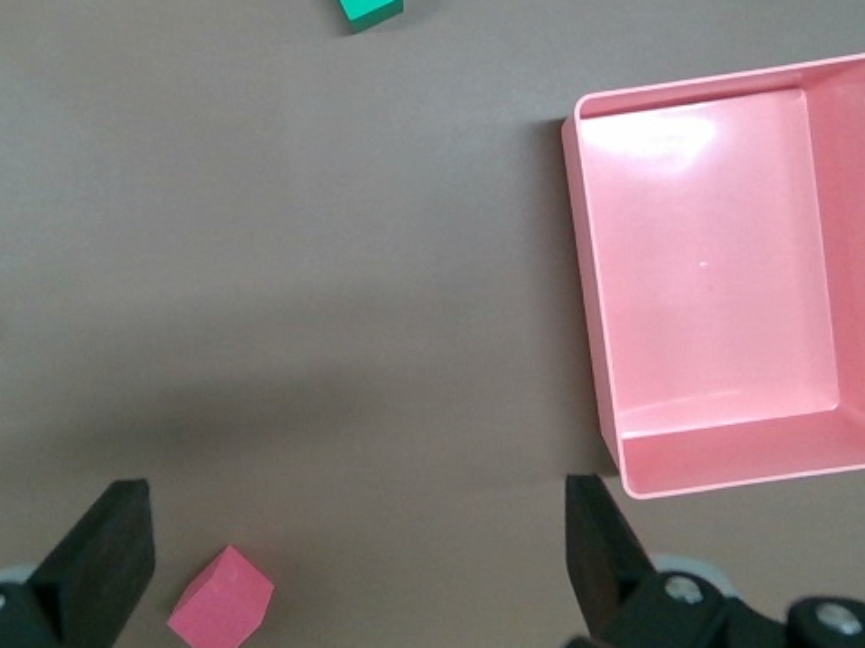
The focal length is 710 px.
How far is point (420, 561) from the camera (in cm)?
66.1
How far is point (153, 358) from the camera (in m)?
0.653
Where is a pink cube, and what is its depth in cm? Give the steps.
Location: (222, 608)
Opposite edges: (194, 580), (251, 633)
Size in pixels = √((251 - 194)² + (633 - 580)²) = 78 px
Physical size ≈ 6.7 cm
Depth = focal length · physical size / size in pixels = 710 · 6.7 / 78 = 61.0 cm
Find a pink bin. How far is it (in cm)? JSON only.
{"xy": [738, 196], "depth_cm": 63.2}
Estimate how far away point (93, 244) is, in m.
0.648
